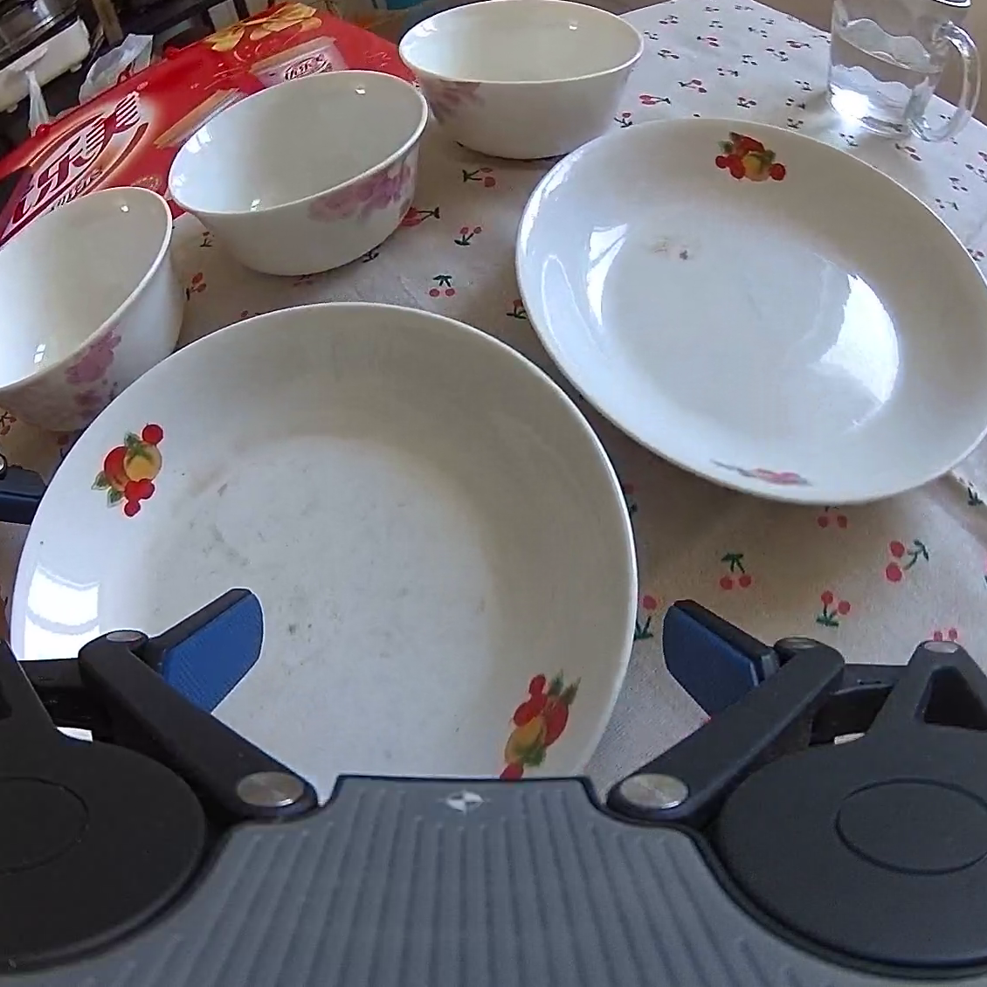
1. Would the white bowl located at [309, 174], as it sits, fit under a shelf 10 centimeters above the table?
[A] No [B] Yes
B
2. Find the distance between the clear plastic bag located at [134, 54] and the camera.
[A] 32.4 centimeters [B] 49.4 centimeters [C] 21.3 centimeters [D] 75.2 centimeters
D
